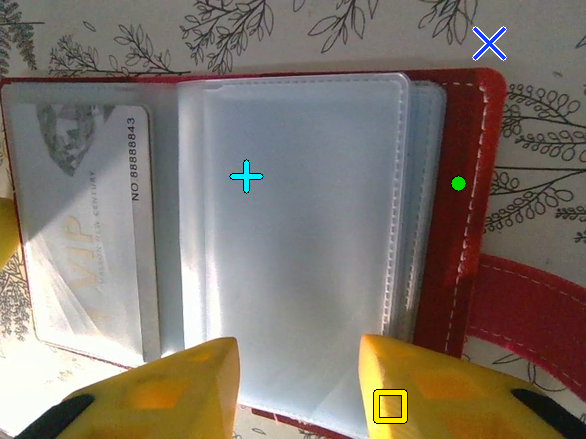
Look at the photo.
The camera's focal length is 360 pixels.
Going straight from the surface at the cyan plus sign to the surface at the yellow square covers 6.1 cm.
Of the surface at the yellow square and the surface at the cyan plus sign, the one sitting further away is the surface at the cyan plus sign.
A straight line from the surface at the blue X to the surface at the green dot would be 3.1 cm long.
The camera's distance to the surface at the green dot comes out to 8.0 cm.
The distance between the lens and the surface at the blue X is 7.8 cm.
